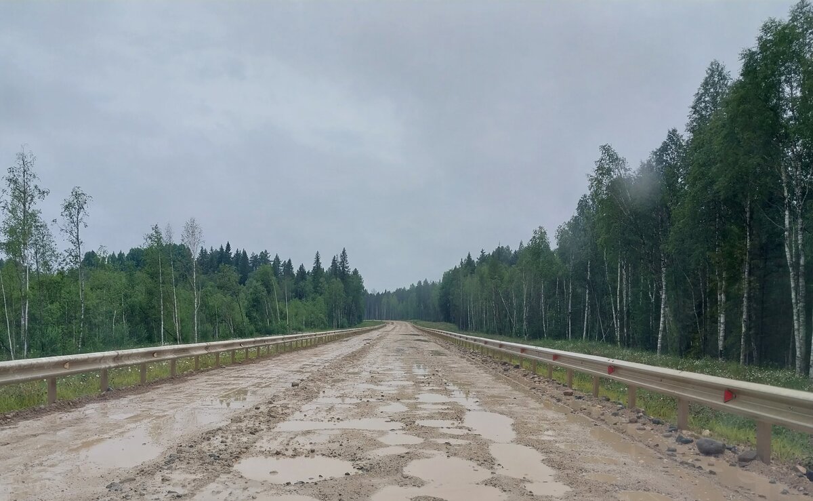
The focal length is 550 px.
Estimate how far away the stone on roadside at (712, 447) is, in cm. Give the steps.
Opposite edges: (696, 445), (725, 448)
Actual size ~ 33.6 cm
Size in the image = sqrt((725 - 696)**2 + (448 - 445)**2) = 29 px
Depth = focal length * actual size / size in the image = 550 * 33.6 / 29 = 637.2 cm
